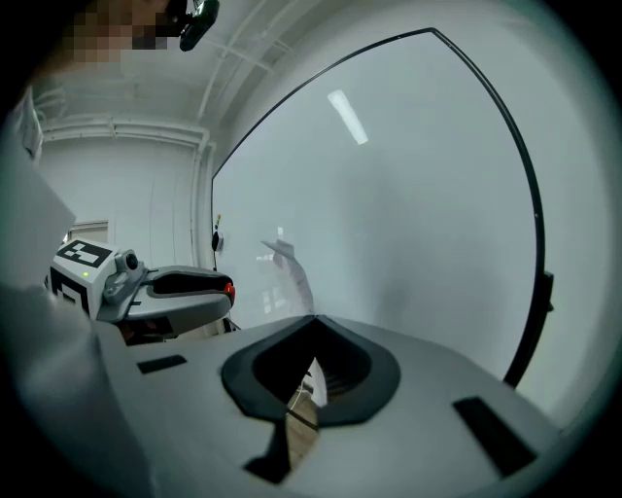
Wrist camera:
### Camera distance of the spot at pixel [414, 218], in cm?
19.5 centimeters

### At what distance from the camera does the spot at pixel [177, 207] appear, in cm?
141.5 centimeters

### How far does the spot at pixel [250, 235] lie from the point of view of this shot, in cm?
48.2 centimeters

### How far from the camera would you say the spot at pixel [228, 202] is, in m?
0.593 meters

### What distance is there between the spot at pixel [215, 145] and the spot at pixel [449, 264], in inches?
100.1 inches

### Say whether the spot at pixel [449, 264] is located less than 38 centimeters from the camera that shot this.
yes

